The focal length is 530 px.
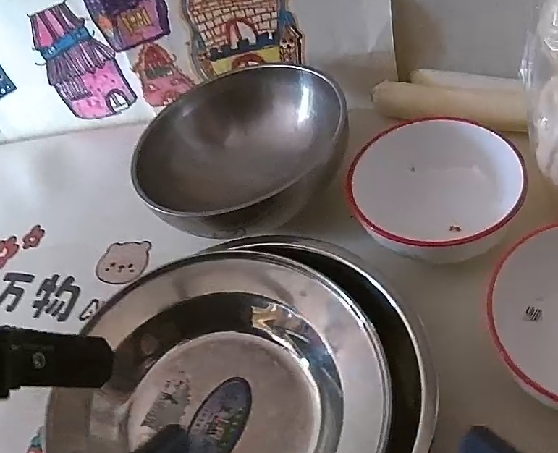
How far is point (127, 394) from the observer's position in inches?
9.78

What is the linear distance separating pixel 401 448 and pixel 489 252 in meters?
0.122

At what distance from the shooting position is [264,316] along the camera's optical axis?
25.7 centimetres

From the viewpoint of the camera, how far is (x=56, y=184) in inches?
16.54

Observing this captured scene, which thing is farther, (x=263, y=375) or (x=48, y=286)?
(x=48, y=286)

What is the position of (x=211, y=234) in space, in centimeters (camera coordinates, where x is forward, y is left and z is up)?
(28.7, 3.6, -0.4)

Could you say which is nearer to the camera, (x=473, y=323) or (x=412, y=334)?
(x=412, y=334)

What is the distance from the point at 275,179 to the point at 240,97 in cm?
6.9

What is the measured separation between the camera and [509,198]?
0.246 meters

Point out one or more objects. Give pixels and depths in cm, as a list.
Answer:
- wider plate (417, 382): 20.0 cm
- steel bowl (240, 150): 32.4 cm
- top plate (291, 310): 25.0 cm

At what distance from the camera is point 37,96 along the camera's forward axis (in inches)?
17.42

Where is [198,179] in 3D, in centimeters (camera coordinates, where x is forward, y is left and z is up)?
(31.8, 4.8, 2.9)

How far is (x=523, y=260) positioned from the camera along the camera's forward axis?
0.728 feet

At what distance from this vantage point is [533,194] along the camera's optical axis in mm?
272

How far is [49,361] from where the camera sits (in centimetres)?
15.5

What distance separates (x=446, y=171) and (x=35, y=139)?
0.386 meters

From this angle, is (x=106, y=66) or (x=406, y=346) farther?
(x=106, y=66)

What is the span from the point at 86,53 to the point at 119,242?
0.161 meters
